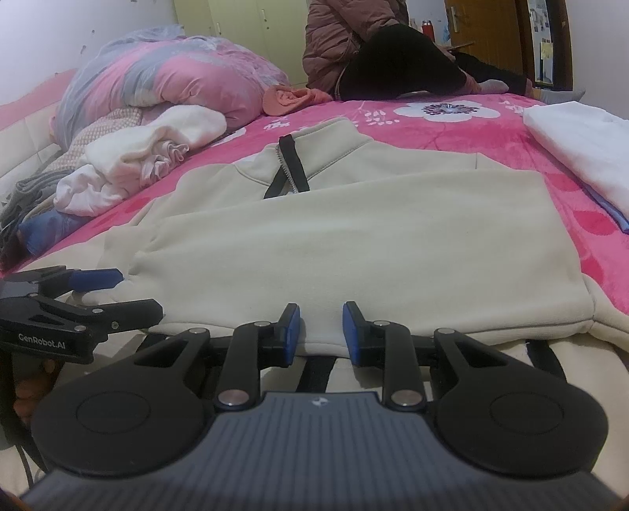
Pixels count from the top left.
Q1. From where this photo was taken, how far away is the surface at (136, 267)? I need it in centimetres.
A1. Looks like 22.6 cm.

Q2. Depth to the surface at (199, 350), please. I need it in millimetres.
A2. The surface at (199, 350) sits about 74 mm away.

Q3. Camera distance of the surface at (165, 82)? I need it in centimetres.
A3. It's about 57.5 cm away.

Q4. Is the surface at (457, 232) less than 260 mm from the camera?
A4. yes

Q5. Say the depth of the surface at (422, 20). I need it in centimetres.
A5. It's about 160.9 cm away.

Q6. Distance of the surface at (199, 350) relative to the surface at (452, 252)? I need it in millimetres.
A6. Roughly 158 mm in a straight line.

